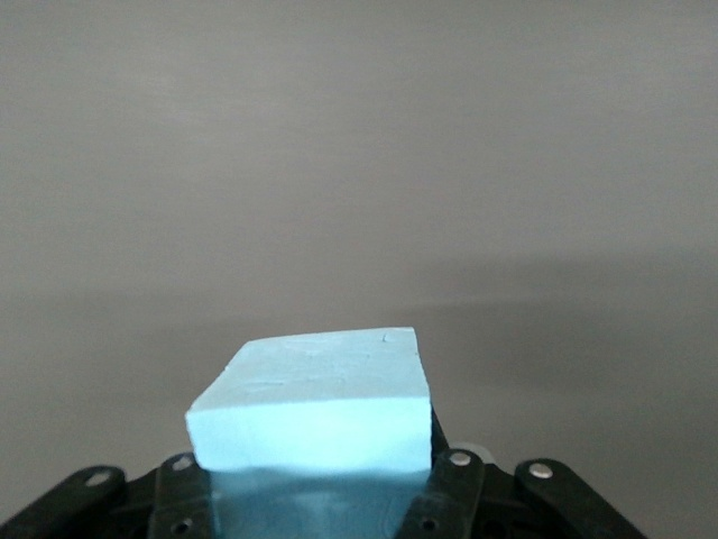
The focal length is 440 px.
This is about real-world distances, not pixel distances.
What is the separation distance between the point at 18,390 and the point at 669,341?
58.5 centimetres

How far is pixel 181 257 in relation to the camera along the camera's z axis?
1.215ft

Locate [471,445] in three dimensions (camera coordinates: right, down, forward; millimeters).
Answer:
(97, 152, 386)

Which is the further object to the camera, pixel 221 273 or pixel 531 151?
pixel 221 273

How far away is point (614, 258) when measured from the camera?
1.136ft

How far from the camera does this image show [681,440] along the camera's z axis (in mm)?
374

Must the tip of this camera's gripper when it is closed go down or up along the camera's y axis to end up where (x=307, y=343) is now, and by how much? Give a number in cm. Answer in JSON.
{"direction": "up", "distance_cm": 3.8}

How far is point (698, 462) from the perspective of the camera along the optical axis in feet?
1.238

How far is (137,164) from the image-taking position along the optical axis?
356 mm

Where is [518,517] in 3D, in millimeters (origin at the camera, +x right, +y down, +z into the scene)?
(37, 57, 102)

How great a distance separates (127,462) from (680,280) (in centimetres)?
51.9

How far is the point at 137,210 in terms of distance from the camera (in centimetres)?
36.4

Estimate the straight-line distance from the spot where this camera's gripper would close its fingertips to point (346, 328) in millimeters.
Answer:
210

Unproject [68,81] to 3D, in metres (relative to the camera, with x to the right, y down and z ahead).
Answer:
(-0.236, -0.155, 0.346)

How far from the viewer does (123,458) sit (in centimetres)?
41.6

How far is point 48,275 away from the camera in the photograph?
0.382m

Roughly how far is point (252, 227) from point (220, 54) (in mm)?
135

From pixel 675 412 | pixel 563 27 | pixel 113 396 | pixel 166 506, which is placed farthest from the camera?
pixel 113 396

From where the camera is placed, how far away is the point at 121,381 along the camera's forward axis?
39.9 centimetres

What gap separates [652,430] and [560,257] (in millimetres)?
177

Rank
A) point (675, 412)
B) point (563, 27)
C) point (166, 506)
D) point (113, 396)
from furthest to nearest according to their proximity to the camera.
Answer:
point (113, 396)
point (675, 412)
point (563, 27)
point (166, 506)

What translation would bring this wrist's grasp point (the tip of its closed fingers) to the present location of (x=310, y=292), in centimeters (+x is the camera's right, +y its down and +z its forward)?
(-3.4, -4.7, 20.5)

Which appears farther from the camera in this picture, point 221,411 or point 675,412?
point 675,412

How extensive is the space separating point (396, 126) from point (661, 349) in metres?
0.285

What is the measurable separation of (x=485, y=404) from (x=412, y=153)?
0.223 meters

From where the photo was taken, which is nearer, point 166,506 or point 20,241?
point 166,506

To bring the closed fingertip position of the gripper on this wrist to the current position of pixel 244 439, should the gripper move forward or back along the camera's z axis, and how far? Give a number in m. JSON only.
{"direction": "back", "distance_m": 0.056}
